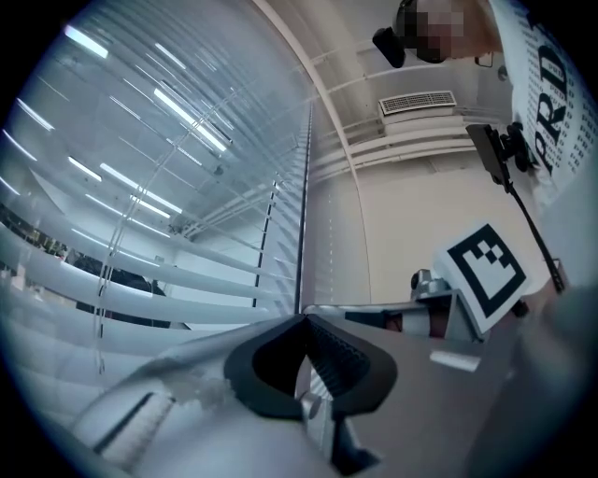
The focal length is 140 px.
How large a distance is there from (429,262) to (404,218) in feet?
1.687

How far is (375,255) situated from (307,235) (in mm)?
1381

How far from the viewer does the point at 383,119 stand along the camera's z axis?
1173mm

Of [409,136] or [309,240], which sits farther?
[409,136]

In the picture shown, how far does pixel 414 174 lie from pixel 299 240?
197.4cm

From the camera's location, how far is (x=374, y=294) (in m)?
1.216

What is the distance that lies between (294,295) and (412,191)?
1.828 meters

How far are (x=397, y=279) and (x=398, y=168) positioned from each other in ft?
4.417

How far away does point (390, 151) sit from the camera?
1197 millimetres

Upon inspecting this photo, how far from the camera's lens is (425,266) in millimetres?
1067

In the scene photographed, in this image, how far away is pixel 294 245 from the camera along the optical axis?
0.168m

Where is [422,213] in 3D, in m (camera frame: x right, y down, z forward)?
(1.286, -0.285, 1.202)

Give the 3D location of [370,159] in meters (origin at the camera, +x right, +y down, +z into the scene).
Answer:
(0.741, -0.865, 1.290)

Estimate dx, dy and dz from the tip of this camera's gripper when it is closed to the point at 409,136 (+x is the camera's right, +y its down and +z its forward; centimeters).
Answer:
(112.0, -113.0, 93.5)

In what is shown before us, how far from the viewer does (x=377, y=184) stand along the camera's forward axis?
153.5cm

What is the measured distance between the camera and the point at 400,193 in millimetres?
1374

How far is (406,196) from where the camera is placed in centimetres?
133.0

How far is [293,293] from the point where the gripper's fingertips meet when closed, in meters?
0.041

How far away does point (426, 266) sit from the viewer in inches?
41.79

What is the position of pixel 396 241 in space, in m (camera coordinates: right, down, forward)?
(0.969, 0.011, 1.267)

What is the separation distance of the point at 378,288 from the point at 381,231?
0.596m

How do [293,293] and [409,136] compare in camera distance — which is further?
[409,136]
